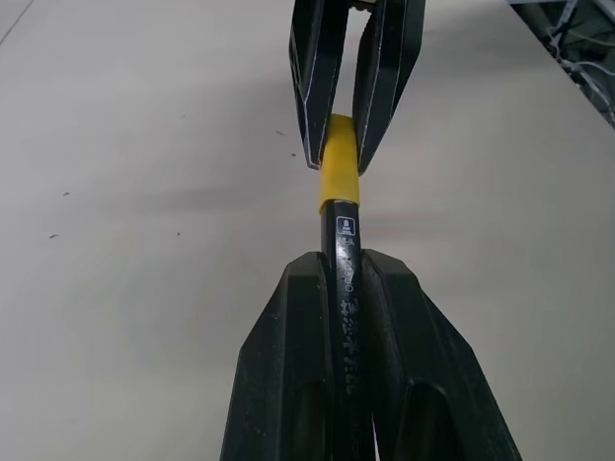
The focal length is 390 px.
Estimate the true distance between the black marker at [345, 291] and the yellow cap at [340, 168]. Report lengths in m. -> 0.041 metres
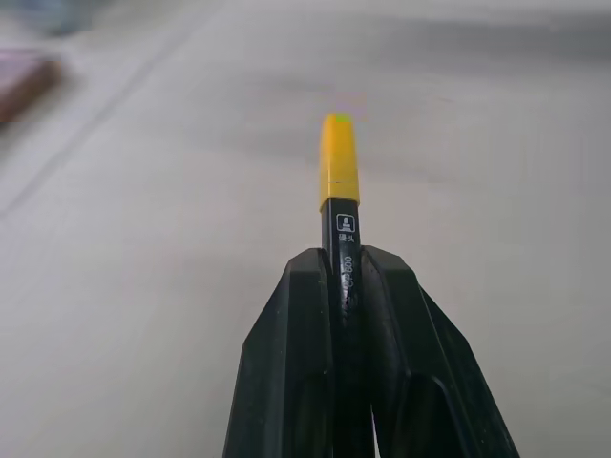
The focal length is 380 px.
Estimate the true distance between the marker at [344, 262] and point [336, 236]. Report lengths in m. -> 0.008 metres
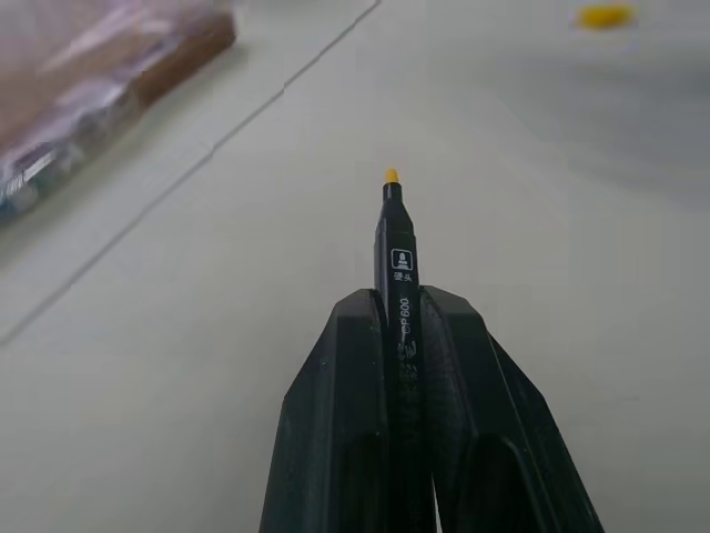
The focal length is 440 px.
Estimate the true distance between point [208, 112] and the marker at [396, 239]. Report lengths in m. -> 0.141 metres
